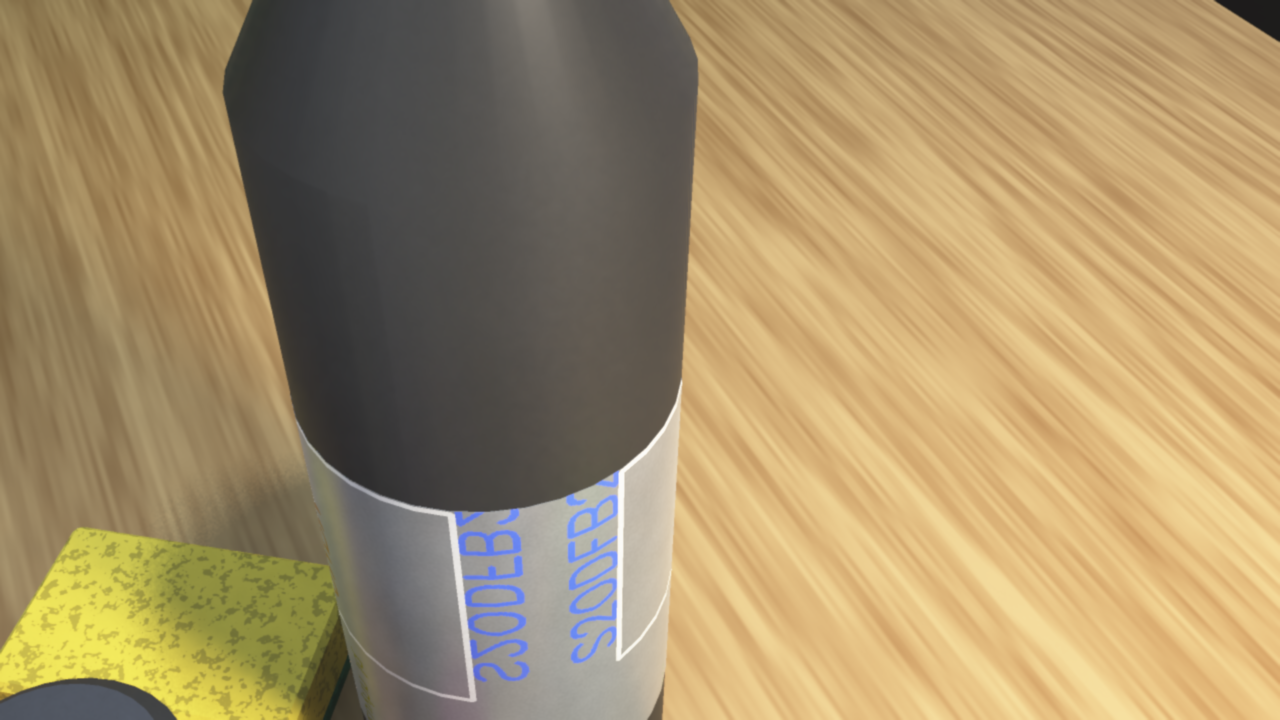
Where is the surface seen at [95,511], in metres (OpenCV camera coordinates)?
(-0.189, 0.053, 0.474)

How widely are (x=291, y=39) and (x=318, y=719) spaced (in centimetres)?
24.3

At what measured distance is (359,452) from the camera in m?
0.274

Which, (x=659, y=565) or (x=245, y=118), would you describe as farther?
(x=659, y=565)

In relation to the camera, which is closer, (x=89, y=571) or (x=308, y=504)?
(x=89, y=571)

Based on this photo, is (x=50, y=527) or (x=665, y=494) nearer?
(x=665, y=494)

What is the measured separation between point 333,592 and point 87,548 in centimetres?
8.0

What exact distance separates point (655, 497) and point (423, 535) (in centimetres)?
5.5

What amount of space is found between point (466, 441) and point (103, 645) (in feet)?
0.642

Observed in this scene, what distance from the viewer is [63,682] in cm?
27.3

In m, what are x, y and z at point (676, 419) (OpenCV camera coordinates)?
(0.008, 0.013, 0.307)

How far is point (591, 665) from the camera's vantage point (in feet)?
1.077

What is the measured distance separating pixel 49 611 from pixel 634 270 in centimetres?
25.1

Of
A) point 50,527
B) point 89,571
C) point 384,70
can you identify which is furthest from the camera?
point 50,527

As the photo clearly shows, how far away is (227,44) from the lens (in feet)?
2.282

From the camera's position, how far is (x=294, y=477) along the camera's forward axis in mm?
487

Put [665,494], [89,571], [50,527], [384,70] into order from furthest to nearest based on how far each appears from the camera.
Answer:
[50,527]
[89,571]
[665,494]
[384,70]

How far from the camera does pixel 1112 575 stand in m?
0.463

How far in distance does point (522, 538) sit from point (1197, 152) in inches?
18.83

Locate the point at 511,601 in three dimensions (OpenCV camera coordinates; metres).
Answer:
(-0.028, 0.053, 0.300)

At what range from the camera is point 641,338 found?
0.266 metres

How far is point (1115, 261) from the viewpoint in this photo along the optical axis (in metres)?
0.584

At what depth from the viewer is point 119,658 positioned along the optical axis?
1.299 ft
